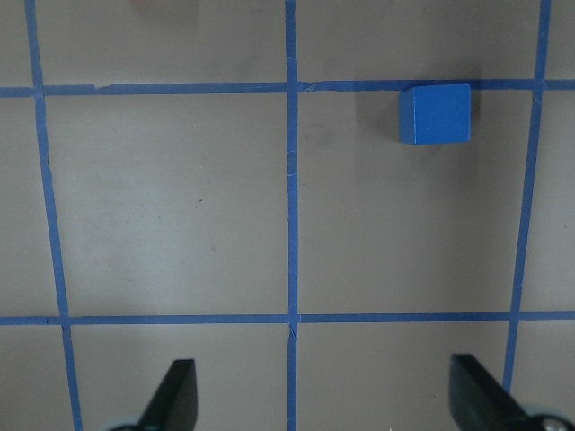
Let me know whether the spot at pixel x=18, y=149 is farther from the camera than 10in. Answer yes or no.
Yes.
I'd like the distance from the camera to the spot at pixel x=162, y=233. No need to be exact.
43cm.
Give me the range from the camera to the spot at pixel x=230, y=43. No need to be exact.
39cm.
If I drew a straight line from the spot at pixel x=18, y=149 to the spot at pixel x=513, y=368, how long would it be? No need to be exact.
57cm.
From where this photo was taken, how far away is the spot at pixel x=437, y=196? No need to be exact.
42cm.
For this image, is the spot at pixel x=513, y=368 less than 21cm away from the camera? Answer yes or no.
No.
